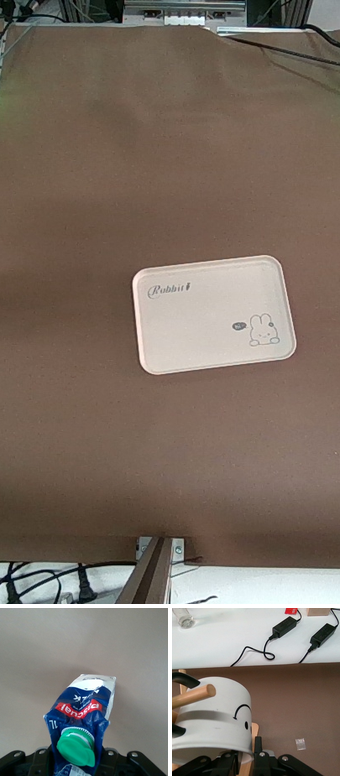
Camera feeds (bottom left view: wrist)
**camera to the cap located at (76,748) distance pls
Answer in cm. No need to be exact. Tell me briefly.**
The cap located at (76,748) has a depth from the camera of 11 centimetres.

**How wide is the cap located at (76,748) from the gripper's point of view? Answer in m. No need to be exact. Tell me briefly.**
The cap located at (76,748) is roughly 0.03 metres across.

